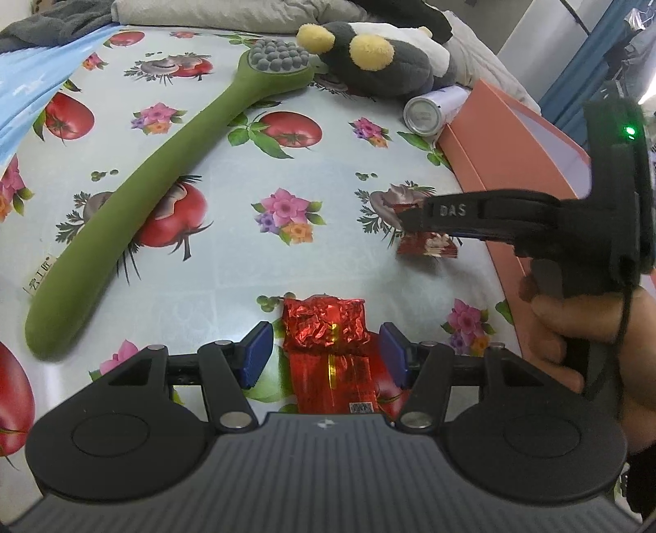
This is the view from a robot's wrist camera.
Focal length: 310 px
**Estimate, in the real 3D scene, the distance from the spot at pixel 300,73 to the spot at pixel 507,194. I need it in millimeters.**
306 mm

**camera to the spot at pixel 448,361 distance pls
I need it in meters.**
0.086 m

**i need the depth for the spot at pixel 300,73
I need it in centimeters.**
33.7 cm

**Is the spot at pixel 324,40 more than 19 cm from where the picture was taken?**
yes

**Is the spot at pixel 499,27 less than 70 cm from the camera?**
no

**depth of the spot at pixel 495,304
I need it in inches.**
10.5 in

